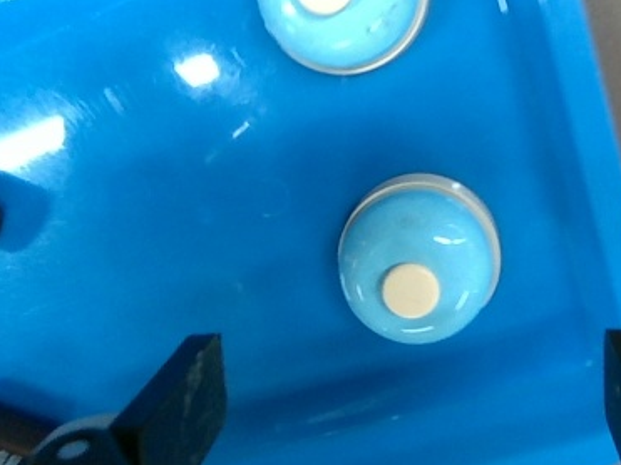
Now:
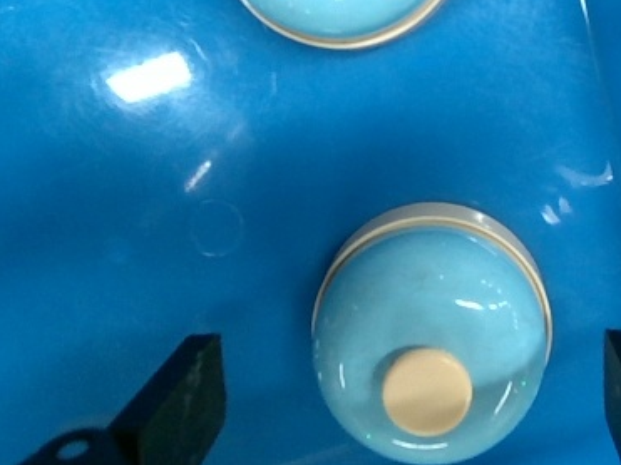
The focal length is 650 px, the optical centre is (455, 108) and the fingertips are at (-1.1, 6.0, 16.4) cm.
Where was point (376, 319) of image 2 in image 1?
[378, 249]
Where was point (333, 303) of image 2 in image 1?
[351, 241]
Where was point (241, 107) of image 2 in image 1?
[285, 114]
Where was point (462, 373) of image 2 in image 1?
[433, 278]
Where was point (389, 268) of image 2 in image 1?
[385, 217]
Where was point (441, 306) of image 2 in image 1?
[418, 238]
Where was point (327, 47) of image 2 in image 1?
[339, 73]
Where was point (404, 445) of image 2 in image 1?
[403, 330]
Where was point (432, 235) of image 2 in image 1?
[413, 194]
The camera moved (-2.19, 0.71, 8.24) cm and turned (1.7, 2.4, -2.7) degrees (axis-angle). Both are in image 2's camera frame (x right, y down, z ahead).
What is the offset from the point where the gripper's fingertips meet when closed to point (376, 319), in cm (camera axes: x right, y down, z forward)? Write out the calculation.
Same point in image 1: (378, 249)
Lens distortion: small
Without the rotation = (378, 249) rotated by (-1.7, -2.4, 2.7) degrees = (342, 266)
Disparity in y = 266 − 319 = -53 px
Pixels from centre = 266 − 108 = 158 px
Depth = (focal length × move down − pixels from centre × move ahead) / disparity = (650 × 0.71 − 158 × 8.24) / (-53) = (461.5 − 1301.92) / (-53) = -840.42 / (-53) = 15.9 cm
Right of the camera = (x − centre x) × depth / focal length = (376 − 455) × 15.9 / 650 = -1.9 cm
Down from the camera = (y − centre y) × depth / focal length = (319 − 108) × 15.9 / 650 = 5.2 cm
From the fingertips = (right, down, depth) − fingertips = (-1.9, 5.2, 15.9) − (-1.1, 6.0, 16.4) = (-0.8, -0.8, -0.5) cm
Between the fingers? yes
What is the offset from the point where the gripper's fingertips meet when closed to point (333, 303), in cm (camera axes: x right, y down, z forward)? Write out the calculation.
Same point in image 1: (351, 241)
Lens distortion: small
Without the rotation = (351, 241) rotated by (-1.7, -2.4, 2.7) degrees = (315, 257)
Disparity in y = 257 − 303 = -46 px
Pixels from centre = 257 − 108 = 149 px
Depth = (focal length × move down − pixels from centre × move ahead) / disparity = (650 × 0.71 − 149 × 8.24) / (-46) = (461.5 − 1227.76) / (-46) = -766.26 / (-46) = 16.7 cm
Right of the camera = (x − centre x) × depth / focal length = (333 − 455) × 16.7 / 650 = -3.1 cm
Down from the camera = (y − centre y) × depth / focal length = (303 − 108) × 16.7 / 650 = 5.0 cm
From the fingertips = (right, down, depth) − fingertips = (-3.1, 5.0, 16.7) − (-1.1, 6.0, 16.4) = (-2.0, -1.0, 0.3) cm
Between the fingers? maybe
